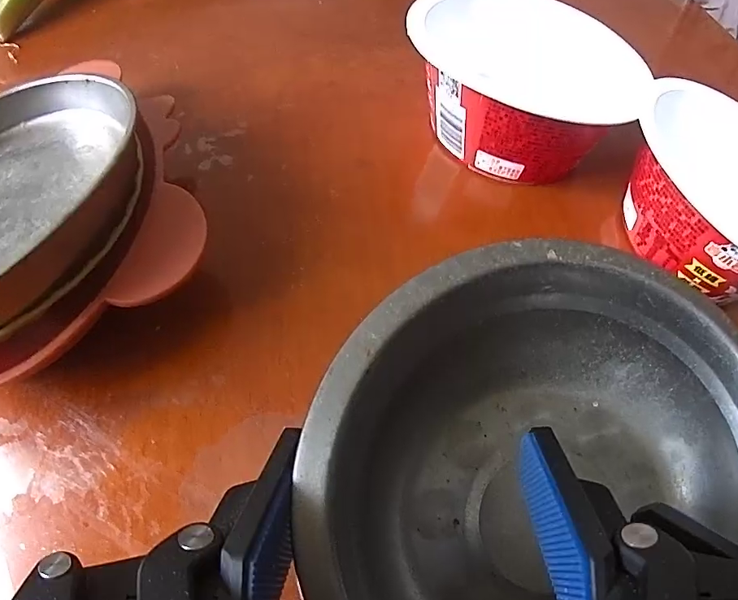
<question>Looking at this photo, what's the depth of pixel column 536, row 203 in inches?</question>
<answer>8.0</answer>
<question>From this vantage point, how far off is pixel column 402, row 185 in inches?</question>
<answer>8.0</answer>
<question>What is the direct line distance between pixel column 149, row 89 and pixel column 657, row 346 in inches?</question>
<answer>10.4</answer>
<question>depth of pixel column 714, row 102
(in inches)</question>
<answer>7.1</answer>
<question>Is it the case that pixel column 322, row 558 lies farther from the camera than pixel column 149, row 89?</question>
<answer>nope</answer>
<question>what is distance between pixel column 714, row 102 and pixel column 322, row 558
(in inches)</question>
<answer>9.5</answer>
